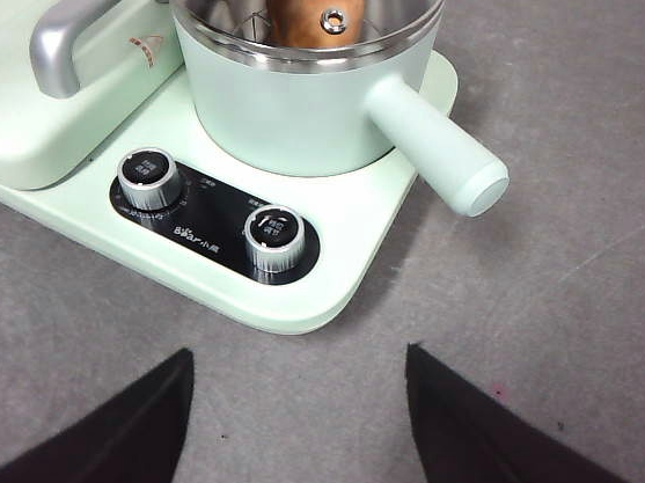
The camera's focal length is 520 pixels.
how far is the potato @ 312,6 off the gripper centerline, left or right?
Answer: Right 0.007 metres.
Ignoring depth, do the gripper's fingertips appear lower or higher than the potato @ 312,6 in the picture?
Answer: Lower.
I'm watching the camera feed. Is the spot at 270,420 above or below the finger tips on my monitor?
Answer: Below.
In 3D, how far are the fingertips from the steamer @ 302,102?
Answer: 0.184 metres.
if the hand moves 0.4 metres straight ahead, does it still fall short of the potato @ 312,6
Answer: No.
